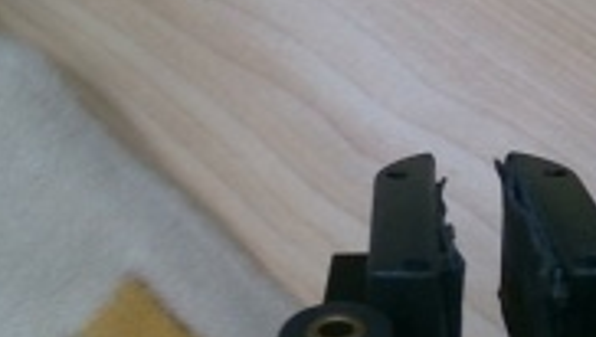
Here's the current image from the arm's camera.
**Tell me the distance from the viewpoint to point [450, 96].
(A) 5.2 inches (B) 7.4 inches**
(B) 7.4 inches

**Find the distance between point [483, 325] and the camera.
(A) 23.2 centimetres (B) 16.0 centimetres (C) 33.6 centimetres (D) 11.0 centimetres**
(B) 16.0 centimetres

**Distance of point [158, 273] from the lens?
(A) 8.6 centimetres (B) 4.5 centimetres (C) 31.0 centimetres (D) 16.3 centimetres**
(D) 16.3 centimetres

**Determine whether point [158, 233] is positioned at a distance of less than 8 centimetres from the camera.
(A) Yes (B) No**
(B) No

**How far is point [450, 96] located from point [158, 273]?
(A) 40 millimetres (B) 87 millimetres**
(B) 87 millimetres

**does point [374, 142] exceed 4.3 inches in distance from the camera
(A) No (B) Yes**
(B) Yes

